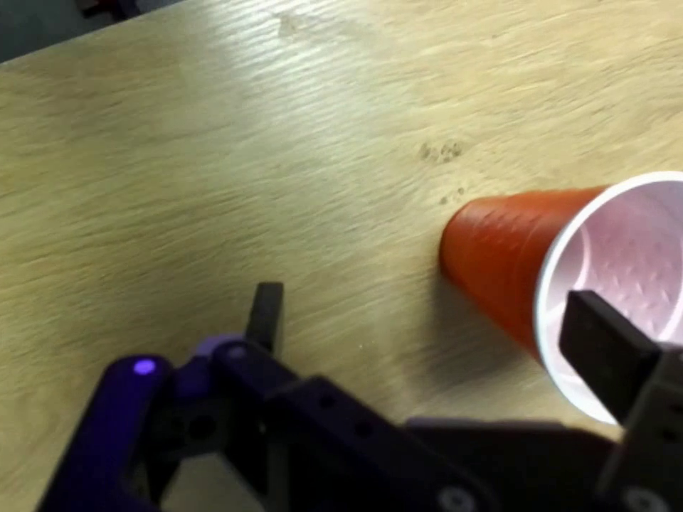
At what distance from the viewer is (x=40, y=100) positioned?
9.91 inches

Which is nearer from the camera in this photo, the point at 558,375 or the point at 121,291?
the point at 558,375

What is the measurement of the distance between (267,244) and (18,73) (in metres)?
0.148

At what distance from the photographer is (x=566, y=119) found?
32.1cm

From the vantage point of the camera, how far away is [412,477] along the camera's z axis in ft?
0.242

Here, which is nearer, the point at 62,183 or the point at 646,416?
the point at 646,416

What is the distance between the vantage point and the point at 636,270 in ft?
0.849

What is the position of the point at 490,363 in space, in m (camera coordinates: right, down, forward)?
(0.094, 0.068, 0.337)

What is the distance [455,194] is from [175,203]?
16.1cm

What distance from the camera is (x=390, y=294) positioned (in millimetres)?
313

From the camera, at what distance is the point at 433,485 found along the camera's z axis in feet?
0.238

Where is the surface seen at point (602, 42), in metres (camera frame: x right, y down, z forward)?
(0.154, -0.127, 0.319)

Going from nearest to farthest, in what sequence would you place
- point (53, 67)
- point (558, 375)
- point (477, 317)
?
1. point (558, 375)
2. point (53, 67)
3. point (477, 317)

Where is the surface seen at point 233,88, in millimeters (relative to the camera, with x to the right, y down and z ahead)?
(-57, -88, 273)

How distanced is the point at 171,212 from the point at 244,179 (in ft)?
0.140

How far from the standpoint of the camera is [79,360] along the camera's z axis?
0.904 ft

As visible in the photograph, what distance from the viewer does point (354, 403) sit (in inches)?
3.66

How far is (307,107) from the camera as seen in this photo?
0.931ft

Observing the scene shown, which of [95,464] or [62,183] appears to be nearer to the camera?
[95,464]

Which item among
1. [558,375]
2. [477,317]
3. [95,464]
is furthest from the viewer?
[477,317]

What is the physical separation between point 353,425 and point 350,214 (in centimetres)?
21.8

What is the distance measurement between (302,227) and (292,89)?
75mm

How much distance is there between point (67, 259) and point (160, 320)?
0.189 feet
